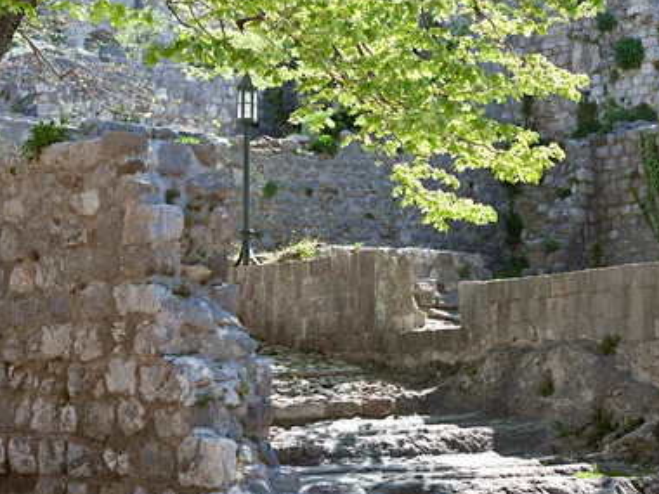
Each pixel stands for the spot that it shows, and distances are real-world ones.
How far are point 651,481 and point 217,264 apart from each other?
4025 mm

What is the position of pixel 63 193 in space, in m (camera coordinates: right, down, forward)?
(-1.54, -0.31, 7.71)

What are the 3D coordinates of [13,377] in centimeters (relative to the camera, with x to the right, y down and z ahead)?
(-189, 78, 795)

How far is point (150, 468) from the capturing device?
6.93m

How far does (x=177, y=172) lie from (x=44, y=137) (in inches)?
35.8

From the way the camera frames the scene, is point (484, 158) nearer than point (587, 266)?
Yes

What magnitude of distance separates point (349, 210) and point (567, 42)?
5.45 metres

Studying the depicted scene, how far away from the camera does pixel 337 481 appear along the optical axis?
8.68 metres

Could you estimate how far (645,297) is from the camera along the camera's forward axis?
37.8 feet

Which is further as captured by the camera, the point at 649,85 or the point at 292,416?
the point at 649,85

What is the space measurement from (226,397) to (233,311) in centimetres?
77

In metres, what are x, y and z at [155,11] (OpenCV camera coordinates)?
(-3.61, -4.88, 27.60)

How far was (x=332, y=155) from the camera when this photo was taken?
22.4 metres

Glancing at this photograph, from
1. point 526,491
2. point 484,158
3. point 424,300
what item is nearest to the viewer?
point 526,491

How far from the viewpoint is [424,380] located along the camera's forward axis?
43.7 ft

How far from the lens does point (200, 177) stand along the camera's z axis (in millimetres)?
7615

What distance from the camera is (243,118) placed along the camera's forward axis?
1632 cm

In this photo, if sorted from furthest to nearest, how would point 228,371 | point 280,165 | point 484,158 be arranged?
point 280,165 > point 484,158 > point 228,371

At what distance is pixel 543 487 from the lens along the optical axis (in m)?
9.20

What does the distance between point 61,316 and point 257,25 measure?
379 cm

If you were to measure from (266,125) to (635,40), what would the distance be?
7.29 m

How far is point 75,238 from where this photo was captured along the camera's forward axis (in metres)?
7.62

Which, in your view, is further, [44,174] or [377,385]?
[377,385]
